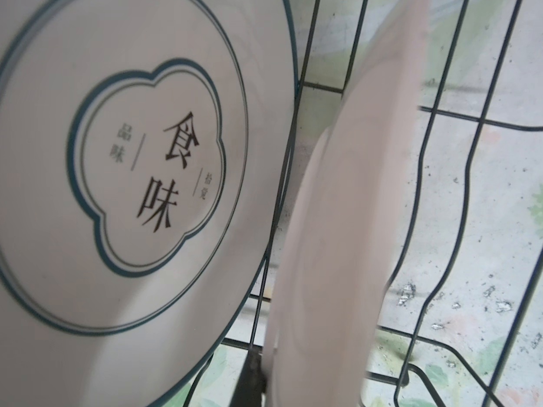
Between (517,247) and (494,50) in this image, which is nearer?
(494,50)

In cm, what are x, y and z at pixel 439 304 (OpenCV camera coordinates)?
(12.3, 6.9, 21.3)

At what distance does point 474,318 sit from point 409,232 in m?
0.08

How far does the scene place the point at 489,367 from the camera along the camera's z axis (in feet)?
0.72

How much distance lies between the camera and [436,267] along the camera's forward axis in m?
0.21

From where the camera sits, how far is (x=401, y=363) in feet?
0.74

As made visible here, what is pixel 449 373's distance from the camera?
0.22 metres

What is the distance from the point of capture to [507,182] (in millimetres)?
193

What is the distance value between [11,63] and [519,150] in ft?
0.82

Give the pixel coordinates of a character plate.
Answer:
(70, 177)

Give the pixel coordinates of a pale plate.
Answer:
(342, 243)

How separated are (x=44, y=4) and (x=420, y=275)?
232mm

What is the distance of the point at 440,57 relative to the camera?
0.596 ft

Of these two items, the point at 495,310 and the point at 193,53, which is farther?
the point at 495,310

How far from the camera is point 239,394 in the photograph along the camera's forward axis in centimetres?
7.7

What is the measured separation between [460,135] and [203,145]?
0.17 metres

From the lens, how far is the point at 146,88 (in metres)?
0.09

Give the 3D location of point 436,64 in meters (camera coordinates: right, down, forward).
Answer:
(0.104, -0.082, 0.183)

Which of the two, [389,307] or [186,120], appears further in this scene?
[389,307]
